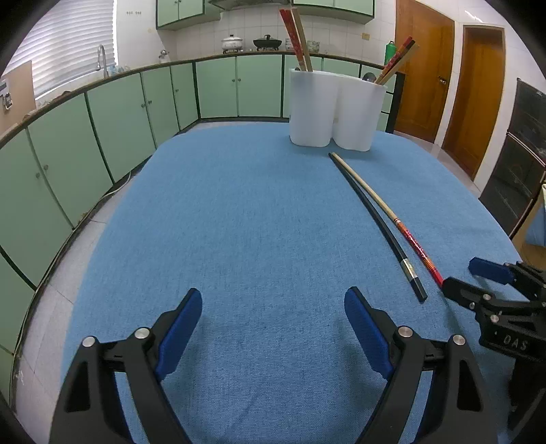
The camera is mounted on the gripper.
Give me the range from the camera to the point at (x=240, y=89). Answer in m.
roughly 1.723 meters

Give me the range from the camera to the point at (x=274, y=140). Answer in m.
roughly 0.324 meters

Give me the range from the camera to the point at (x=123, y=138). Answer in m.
roughly 1.034 meters

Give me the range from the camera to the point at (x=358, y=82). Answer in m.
roughly 0.221 meters

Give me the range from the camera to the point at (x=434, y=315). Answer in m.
roughly 0.121 meters

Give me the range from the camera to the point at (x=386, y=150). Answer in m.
roughly 0.329 meters

